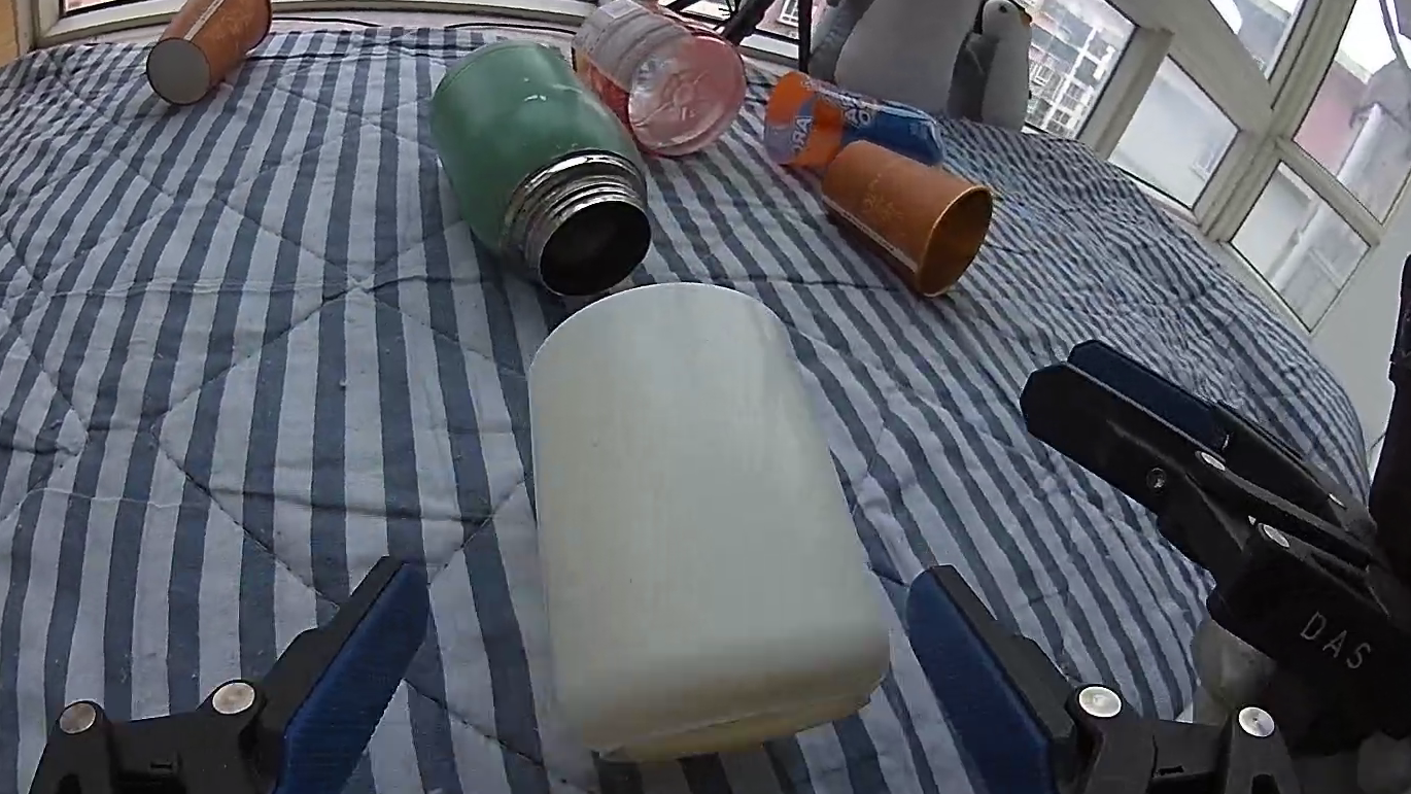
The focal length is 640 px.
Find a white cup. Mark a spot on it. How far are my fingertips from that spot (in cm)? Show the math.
Where the fingertips would meet: at (667, 549), depth ≈ 13.1 cm
White cup: at (697, 516), depth ≈ 10.9 cm
Forward = object depth − fingertip depth = 10.9 − 13.1 = -2.2 cm
Right of the fingertips ≈ 0.5 cm
Down from the fingertips ≈ -1.2 cm
Total distance = √(forward² + right² + down²) = √((-2.2)² + 0.5² + (-1.2)²) = 2.6 cm
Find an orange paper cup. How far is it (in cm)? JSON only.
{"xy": [914, 212], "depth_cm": 30.7}
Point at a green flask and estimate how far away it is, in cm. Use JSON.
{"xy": [543, 166], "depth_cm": 21.4}
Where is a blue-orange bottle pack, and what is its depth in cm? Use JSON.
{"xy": [847, 119], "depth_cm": 37.8}
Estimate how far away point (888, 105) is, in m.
0.398
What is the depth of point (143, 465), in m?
0.141
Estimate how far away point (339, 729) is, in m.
0.071
